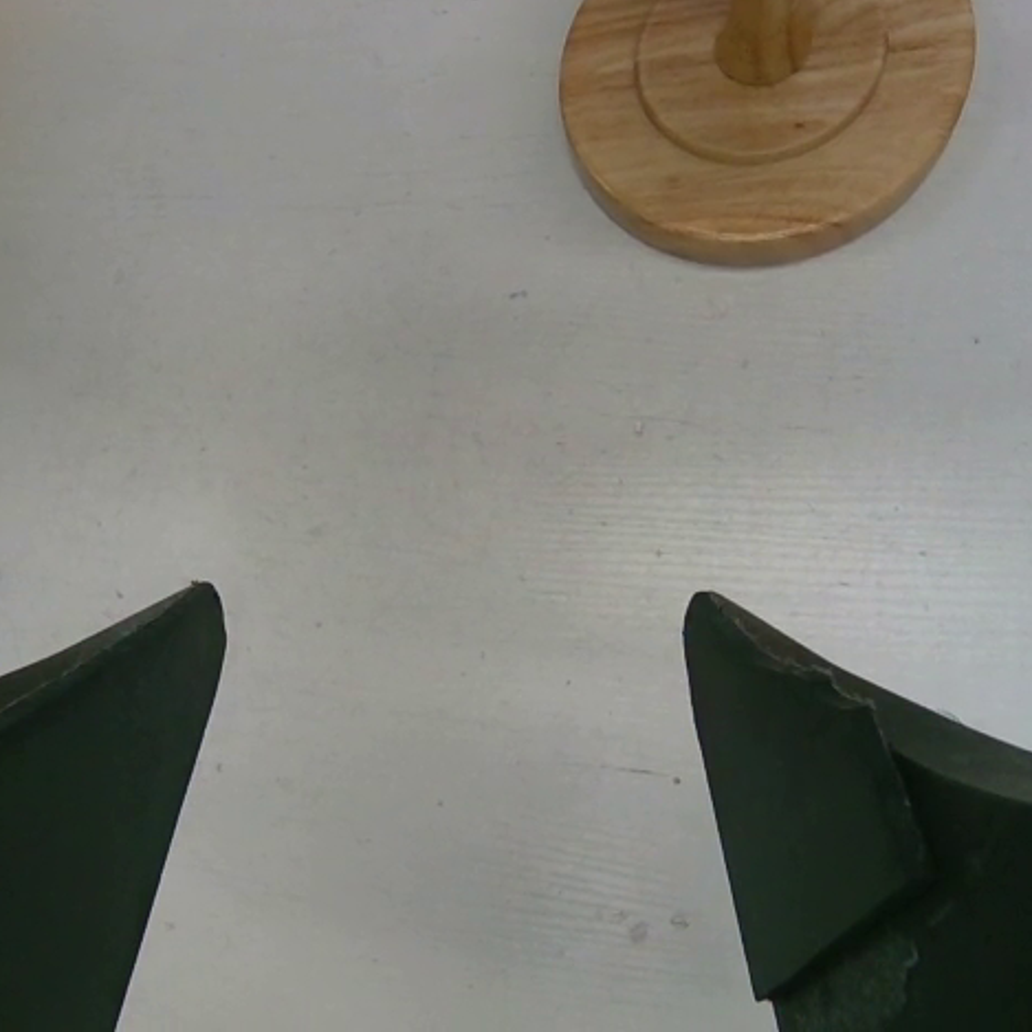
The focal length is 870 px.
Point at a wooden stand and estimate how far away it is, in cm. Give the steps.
Position in the image: (753, 117)
Edges: (564, 119), (956, 119)
Size in the image = 956 - 564 = 392 px
Physical size: about 14.5 cm
Distance = focal length * physical size / size in the image = 870 * 14.5 / 392 = 32.2 cm
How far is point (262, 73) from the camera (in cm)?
41.0
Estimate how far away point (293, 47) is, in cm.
40.8
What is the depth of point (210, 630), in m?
0.15
